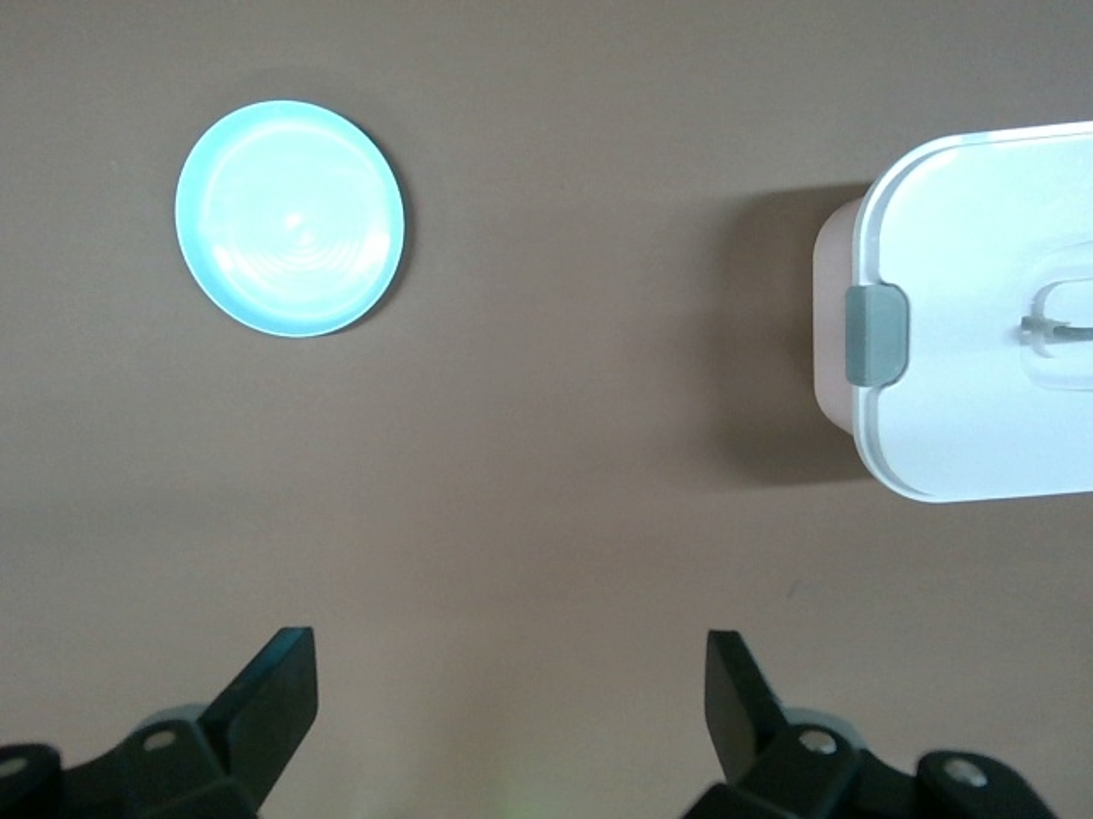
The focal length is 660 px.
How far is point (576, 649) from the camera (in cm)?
62.9
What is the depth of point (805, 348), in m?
0.575
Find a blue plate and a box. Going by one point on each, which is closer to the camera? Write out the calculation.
Blue plate: at (292, 219), depth: about 54.5 cm
Box: at (957, 325), depth: about 42.1 cm
Compare the depths: 42.1 < 54.5
Closer to the camera: box
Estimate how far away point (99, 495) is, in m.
0.594
